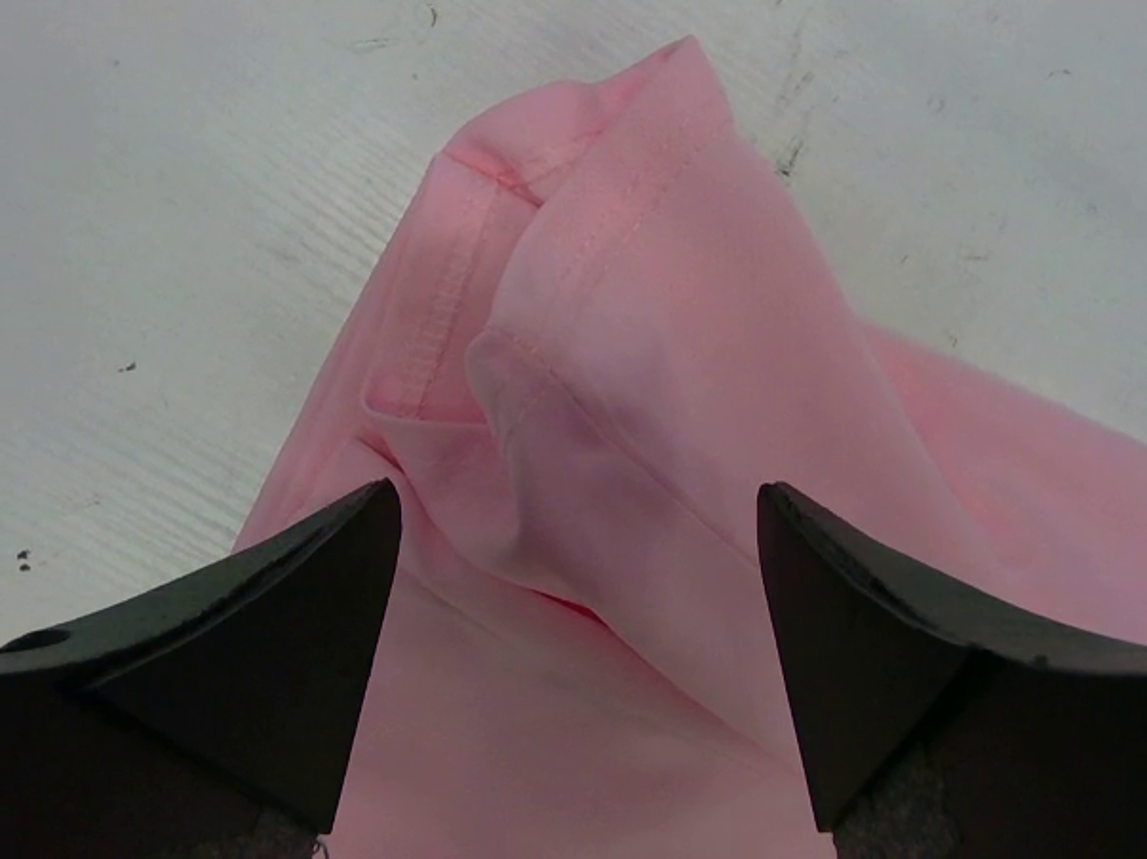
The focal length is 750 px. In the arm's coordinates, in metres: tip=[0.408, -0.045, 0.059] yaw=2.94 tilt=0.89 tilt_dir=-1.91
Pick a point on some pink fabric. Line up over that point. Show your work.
Pink fabric: pixel (602, 337)
Going straight down, the gripper lands at: (563, 482)
Offset right in the picture ≈ 0.009 m
Offset up in the picture ≈ 0.035 m
Picture right, in the arm's axes = (cos(yaw), sin(yaw)) = (cos(2.94), sin(2.94)) = (-0.980, 0.200)
Picture up, in the arm's axes = (-sin(yaw), cos(yaw)) = (-0.200, -0.980)
Move = offset right × picture right + offset up × picture up = 0.009 × (-0.980, 0.200) + 0.035 × (-0.200, -0.980) = (-0.016, -0.033) m
Target = tip + move = (0.408, -0.045) + (-0.016, -0.033) = (0.392, -0.078) m
Distance to move = √((-0.016)² + (-0.033)²) = 0.037 m
Lined up before moving (within 0.02 m)? 0.037 ≥ 0.02, so no
